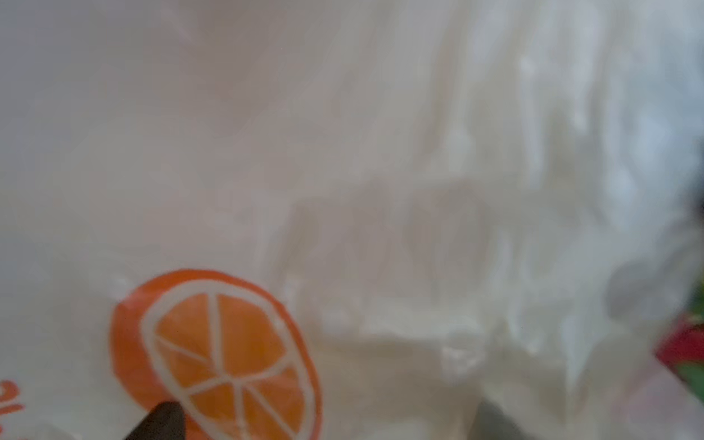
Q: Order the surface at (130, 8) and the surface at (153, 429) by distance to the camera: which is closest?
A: The surface at (153, 429).
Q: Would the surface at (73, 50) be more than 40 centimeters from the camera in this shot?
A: No.
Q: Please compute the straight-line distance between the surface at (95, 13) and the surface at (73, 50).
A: 3.4 centimeters.
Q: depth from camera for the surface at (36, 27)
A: 25.3 centimeters.
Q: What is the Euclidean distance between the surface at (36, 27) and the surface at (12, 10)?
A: 2.1 centimeters.
